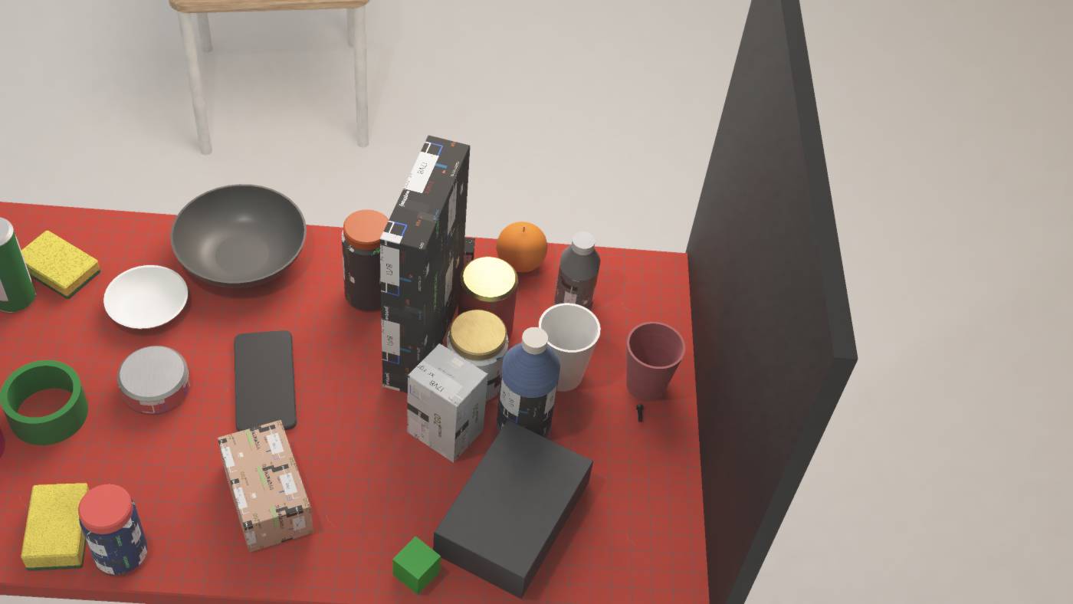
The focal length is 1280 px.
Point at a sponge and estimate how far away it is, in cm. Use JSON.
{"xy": [59, 264], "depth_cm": 169.6}
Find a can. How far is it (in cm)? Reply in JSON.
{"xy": [489, 289], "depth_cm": 161.9}
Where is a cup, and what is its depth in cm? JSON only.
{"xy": [652, 352], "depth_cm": 167.1}
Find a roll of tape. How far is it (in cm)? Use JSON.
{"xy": [37, 382], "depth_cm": 158.6}
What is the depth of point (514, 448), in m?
1.543
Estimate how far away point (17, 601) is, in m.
2.366
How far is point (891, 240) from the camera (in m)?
3.130
